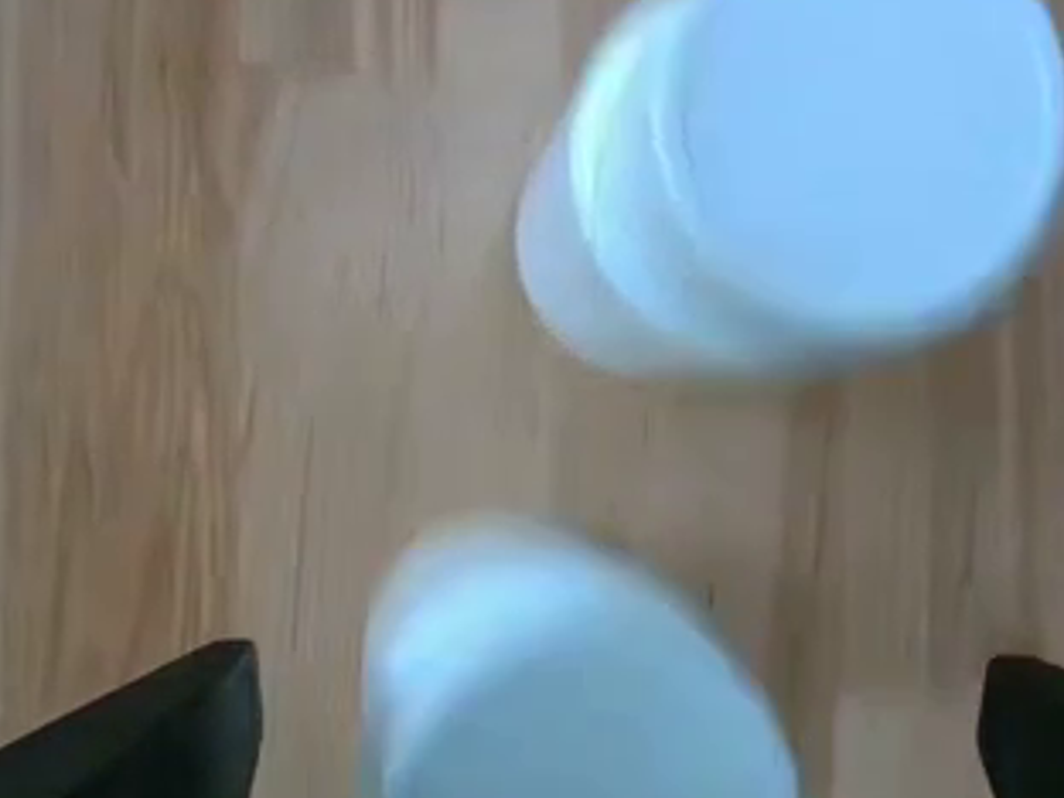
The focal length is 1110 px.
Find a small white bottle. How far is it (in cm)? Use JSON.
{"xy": [581, 775], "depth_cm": 9.0}
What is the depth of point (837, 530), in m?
0.165
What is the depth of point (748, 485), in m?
0.163
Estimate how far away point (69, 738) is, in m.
0.082
